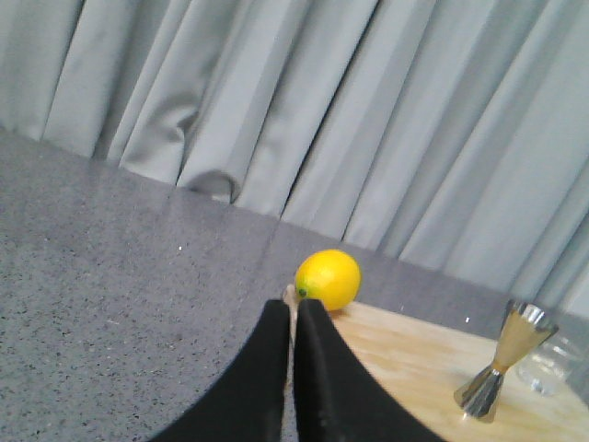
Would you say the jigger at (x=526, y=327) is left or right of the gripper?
right
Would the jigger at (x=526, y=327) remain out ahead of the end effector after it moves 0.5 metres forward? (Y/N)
N.
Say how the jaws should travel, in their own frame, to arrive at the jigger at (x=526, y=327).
0.209 metres to the right, then 0.174 metres down, then 0.241 metres forward.
